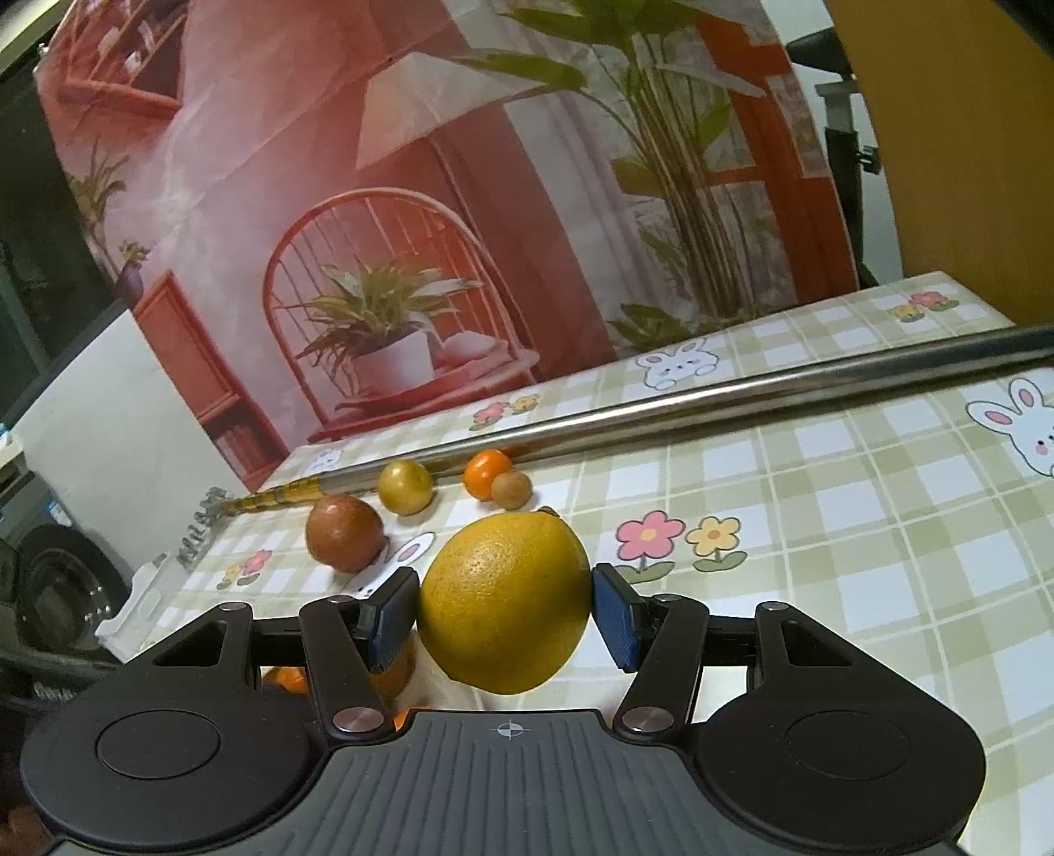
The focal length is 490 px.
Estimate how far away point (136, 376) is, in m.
1.140
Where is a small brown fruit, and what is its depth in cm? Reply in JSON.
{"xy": [346, 530], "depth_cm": 35.7}
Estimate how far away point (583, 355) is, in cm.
71.0
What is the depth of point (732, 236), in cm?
54.9
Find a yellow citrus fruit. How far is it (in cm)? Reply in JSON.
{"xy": [506, 592], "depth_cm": 11.5}
